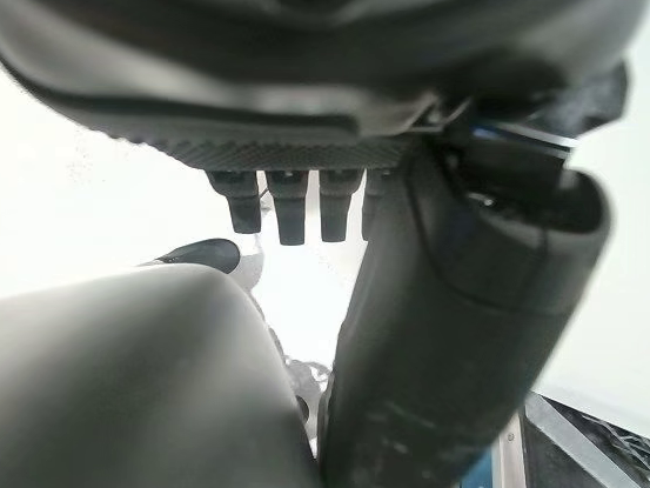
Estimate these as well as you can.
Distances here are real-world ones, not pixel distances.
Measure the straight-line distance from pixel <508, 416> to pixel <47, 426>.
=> about 9.0 cm
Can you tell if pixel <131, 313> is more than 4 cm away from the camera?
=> yes
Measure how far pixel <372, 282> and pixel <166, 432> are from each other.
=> about 6.2 cm
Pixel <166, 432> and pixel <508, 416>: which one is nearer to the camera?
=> pixel <508, 416>
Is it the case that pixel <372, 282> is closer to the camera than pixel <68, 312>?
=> yes
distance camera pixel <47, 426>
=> about 7.2 cm
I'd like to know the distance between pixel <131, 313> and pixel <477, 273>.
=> about 9.5 cm
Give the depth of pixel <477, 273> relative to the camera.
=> about 4.7 cm
